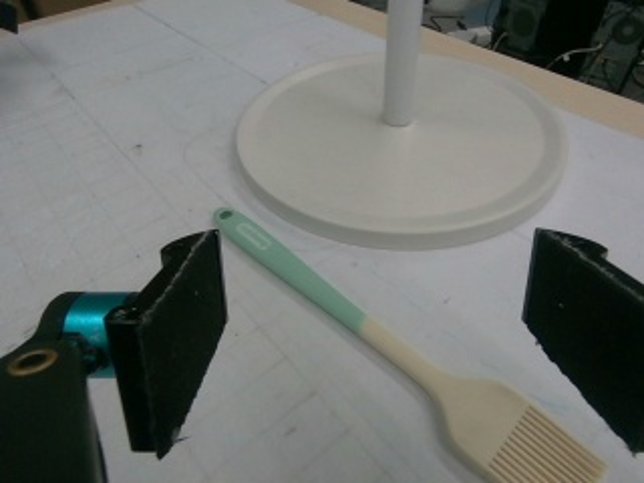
<question>Looking at this photo, what's the depth of the pastry brush at pixel 377,333 in centimeters? A rough figure will do.</question>
<answer>18 centimetres.</answer>
<question>The spot at pixel 379,151 nearer to the lens than the spot at pixel 469,212?</question>
<answer>No.</answer>
<question>how far away is the spot at pixel 558,59 from the camera in this shot
Use centimeters. A rough figure will do.</question>
<answer>144 centimetres.</answer>
<question>How far is the pastry brush at pixel 377,333 from the spot at pixel 77,63 in centimeters? A rough figure will do.</question>
<answer>39 centimetres.</answer>
